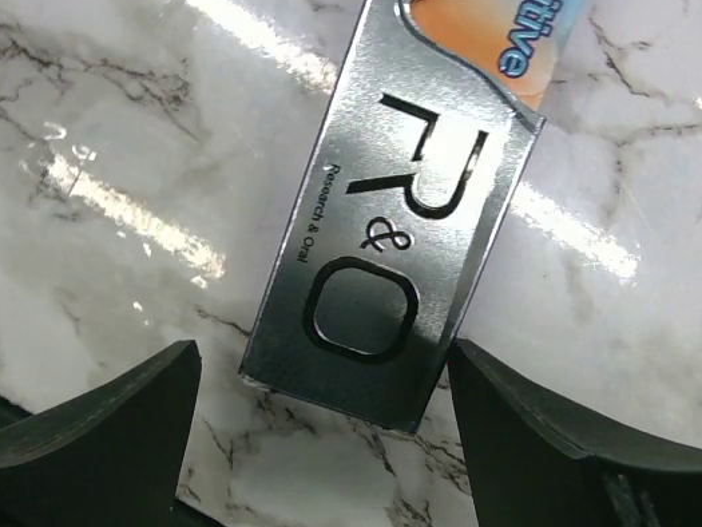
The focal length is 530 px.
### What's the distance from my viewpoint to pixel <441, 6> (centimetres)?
about 11.7 centimetres

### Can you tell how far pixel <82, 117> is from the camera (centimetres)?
about 15.7 centimetres

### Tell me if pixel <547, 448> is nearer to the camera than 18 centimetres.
yes

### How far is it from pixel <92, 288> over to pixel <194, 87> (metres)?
about 0.070 metres

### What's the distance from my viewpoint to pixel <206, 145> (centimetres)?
about 15.8 centimetres

